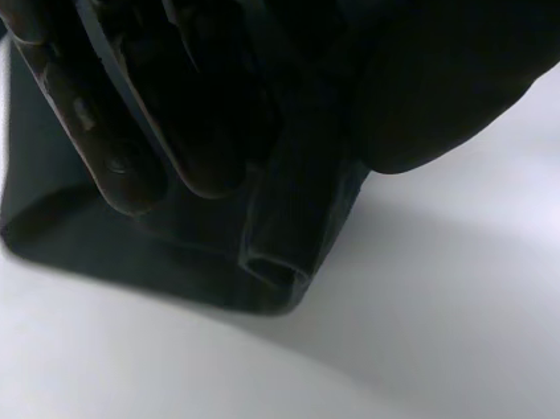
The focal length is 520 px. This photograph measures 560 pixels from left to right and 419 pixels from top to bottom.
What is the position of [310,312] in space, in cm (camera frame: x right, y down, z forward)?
(1.2, 4.0, 20.2)

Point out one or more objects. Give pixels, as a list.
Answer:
- cloth (174, 251)

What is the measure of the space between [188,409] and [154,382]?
0.018 m

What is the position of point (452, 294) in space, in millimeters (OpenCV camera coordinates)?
(63, 31, 193)

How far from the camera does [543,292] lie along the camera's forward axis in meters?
0.185

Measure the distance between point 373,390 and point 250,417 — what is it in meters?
0.046

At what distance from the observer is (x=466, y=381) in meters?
0.180

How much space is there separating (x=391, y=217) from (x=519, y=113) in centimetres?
6.8

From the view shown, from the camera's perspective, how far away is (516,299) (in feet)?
0.612

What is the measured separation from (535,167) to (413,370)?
92mm

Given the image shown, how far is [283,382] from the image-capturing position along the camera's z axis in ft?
0.637

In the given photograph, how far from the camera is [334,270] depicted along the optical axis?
0.677ft

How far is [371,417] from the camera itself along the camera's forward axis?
0.600 ft

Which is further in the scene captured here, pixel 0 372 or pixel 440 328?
pixel 0 372

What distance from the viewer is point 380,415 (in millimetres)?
182

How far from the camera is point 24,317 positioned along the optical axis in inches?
9.33
